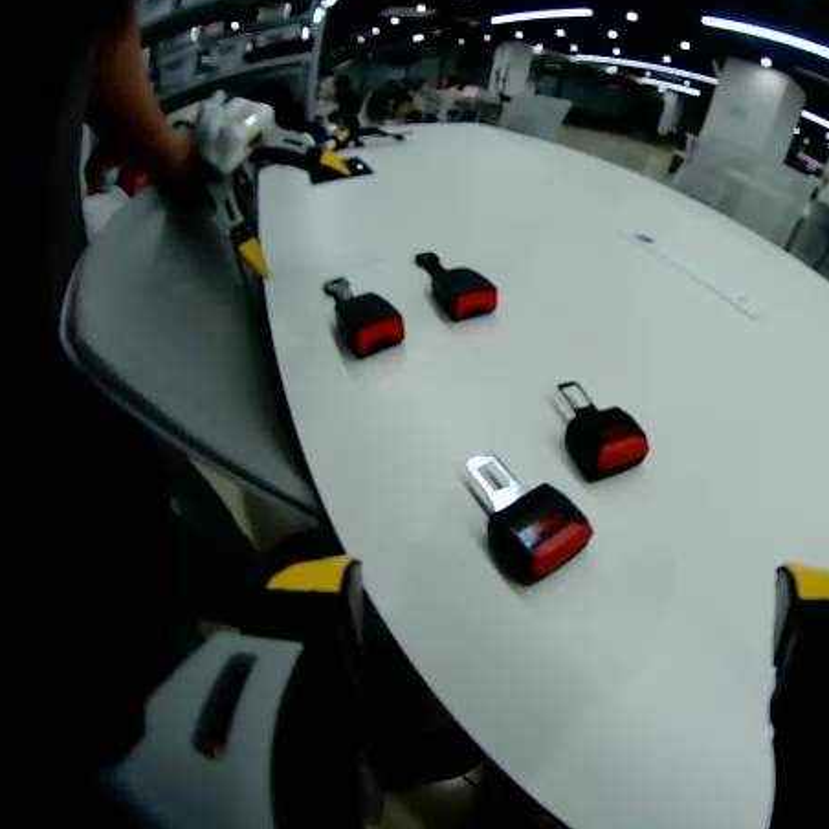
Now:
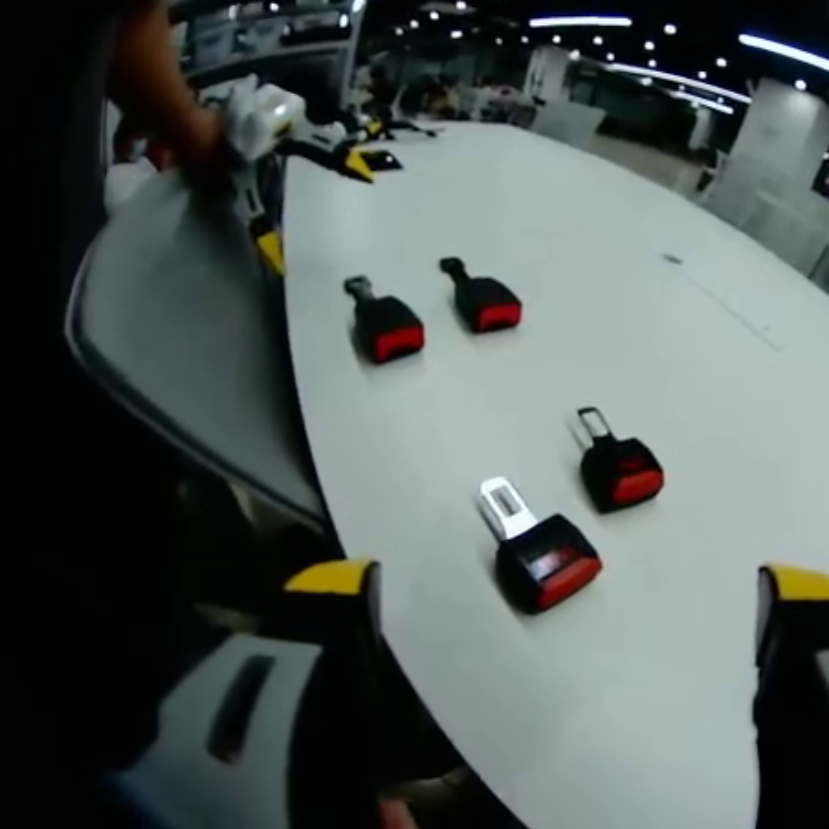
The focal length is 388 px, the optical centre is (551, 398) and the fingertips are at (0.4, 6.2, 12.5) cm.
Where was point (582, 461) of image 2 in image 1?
[565, 432]
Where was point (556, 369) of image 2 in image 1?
[535, 349]
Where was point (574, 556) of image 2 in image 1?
[564, 523]
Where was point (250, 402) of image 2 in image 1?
[240, 401]
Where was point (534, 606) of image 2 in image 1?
[528, 575]
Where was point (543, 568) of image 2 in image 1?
[534, 536]
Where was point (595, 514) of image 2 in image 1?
[582, 482]
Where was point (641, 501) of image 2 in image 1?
[627, 467]
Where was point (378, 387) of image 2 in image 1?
[362, 380]
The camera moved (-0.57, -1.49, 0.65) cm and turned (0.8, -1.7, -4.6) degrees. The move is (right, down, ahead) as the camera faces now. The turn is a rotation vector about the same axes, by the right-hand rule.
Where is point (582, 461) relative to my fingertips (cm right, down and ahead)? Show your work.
In image 1: (565, 432)
Lens distortion: small
Corrected for the turn = (565, 432) rotated by (-0.8, 1.7, 4.6) degrees = (574, 439)
Disparity in y = 439 - 461 = -22 px
Pixels from centre = 439 - 398 = 41 px
Depth = (focal length · move down - pixels from centre · move ahead) / disparity = (388 · (-1.49) - 41 · 0.65) / (-22) = (-578.12 - 26.65) / (-22) = -604.77 / (-22) = 27.5 cm
Right of the camera = (x - centre x) · depth / focal length = (582 - 551) · 27.5 / 388 = 2.2 cm
Down from the camera = (y - centre y) · depth / focal length = (461 - 398) · 27.5 / 388 = 4.5 cm
From the fingertips = (right, down, depth) - fingertips = (2.2, 4.5, 27.5) - (0.4, 6.2, 12.5) = (1.8, -1.7, 15.0) cm
Between the fingers? no
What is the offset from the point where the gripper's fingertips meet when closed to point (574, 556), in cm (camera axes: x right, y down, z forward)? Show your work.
In image 1: (564, 523)
Lens distortion: too large to triangulate
Estimated depth ≈ 20.5 cm
Right of the camera ≈ 1.3 cm
Down from the camera ≈ 8.9 cm
From the fingertips = (right, down, depth) - fingertips = (1.3, 8.9, 20.5) - (0.4, 6.2, 12.5) = (0.9, 2.7, 8.0) cm
Between the fingers? no
